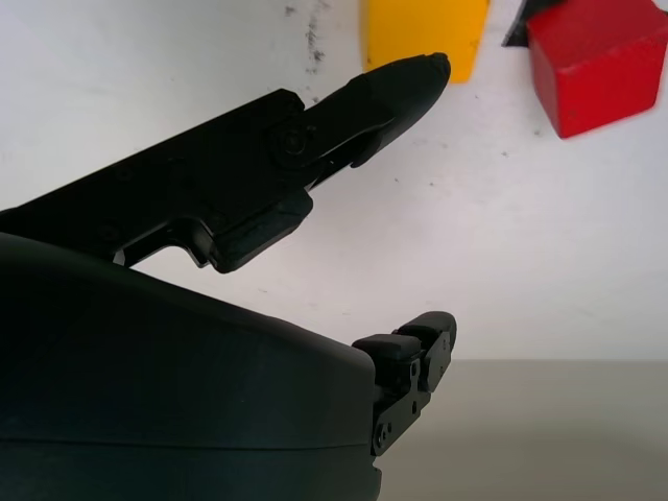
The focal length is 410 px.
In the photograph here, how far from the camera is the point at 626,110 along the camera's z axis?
20.2 cm

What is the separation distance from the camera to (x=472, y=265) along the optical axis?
1.408ft

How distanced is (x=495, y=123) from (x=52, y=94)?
11.04 inches

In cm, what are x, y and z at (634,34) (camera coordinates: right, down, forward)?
(12.7, -9.5, 17.8)

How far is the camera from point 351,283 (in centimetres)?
46.2

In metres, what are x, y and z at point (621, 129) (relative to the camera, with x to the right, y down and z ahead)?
(0.194, -0.085, 0.283)

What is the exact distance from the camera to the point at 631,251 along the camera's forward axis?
1.360 ft

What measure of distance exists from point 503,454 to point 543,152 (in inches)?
29.28

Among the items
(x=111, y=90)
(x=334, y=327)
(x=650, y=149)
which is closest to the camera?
(x=111, y=90)

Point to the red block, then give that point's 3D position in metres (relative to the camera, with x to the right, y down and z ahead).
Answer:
(597, 60), at (0.114, -0.086, 0.181)

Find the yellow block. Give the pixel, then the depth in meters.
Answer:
(424,32), 0.168 meters

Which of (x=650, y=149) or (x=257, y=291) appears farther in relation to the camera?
(x=257, y=291)

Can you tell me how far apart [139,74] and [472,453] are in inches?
33.62

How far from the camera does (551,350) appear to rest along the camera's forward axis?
66.7 centimetres

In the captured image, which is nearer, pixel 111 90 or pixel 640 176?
pixel 111 90

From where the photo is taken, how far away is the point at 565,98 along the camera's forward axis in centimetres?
19.6

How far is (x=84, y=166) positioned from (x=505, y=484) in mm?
930

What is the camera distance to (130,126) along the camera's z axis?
0.885ft

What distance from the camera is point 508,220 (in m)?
0.363
